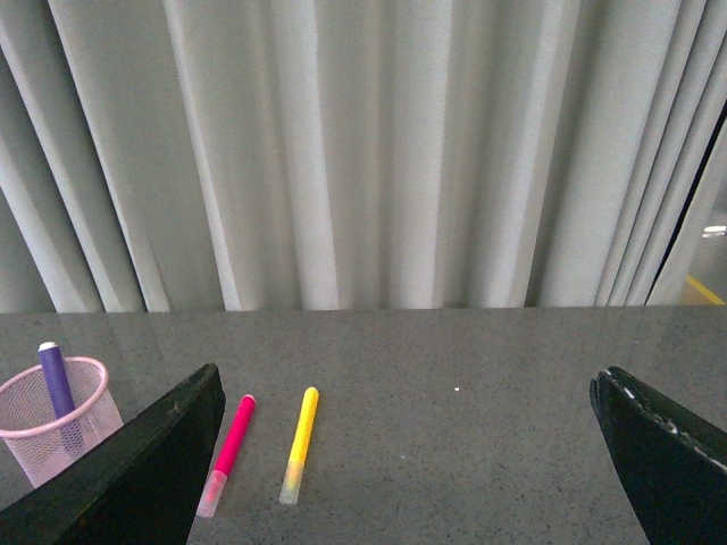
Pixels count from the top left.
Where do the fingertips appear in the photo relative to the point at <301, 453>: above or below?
above
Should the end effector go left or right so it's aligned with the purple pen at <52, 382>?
left
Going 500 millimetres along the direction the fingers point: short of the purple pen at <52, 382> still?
no
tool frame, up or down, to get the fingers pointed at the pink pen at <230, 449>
down
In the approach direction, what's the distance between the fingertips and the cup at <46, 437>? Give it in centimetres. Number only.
16.2
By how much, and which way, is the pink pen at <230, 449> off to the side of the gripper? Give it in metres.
0.135 left
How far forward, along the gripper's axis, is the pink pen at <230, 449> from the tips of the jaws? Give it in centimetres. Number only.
21.0
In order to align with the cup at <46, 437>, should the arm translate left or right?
left
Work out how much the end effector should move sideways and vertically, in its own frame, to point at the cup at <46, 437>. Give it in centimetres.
25.5 left and 21.1 down
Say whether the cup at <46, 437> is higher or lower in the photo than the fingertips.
lower
